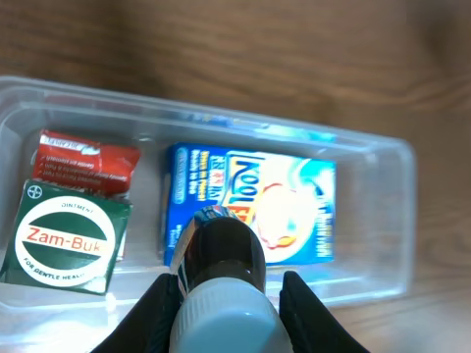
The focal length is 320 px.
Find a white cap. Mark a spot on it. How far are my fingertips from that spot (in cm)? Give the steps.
Where the fingertips would meet: at (215, 290), depth ≈ 9.5 cm
White cap: at (228, 322), depth ≈ 7.1 cm
Forward = object depth - fingertip depth = 7.1 - 9.5 = -2.4 cm
Right of the fingertips ≈ 0.3 cm
Down from the fingertips ≈ -0.1 cm
Total distance = sqrt(forward^2 + right^2 + down^2) = sqrt((-2.4)^2 + 0.3^2 + (-0.1)^2) = 2.4 cm
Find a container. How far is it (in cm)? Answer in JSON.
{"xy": [0, 314], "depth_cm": 23.3}
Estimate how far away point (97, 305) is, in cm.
25.9
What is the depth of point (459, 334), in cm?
44.9
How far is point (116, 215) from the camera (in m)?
0.202
